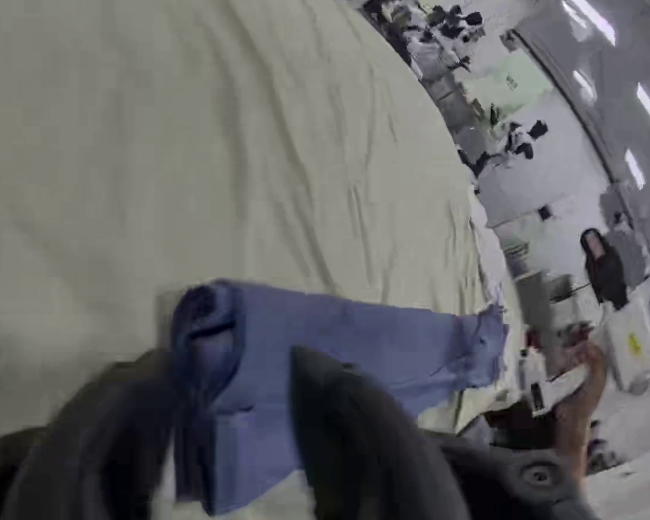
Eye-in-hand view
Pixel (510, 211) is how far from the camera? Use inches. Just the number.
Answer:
183.4
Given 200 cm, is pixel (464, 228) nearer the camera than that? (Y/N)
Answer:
Y.
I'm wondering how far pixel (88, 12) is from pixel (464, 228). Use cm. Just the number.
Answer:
84.0
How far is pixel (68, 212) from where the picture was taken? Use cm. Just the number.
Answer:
10.8
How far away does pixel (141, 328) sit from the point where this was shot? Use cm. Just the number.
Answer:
13.3
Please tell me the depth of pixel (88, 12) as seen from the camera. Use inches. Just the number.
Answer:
4.9
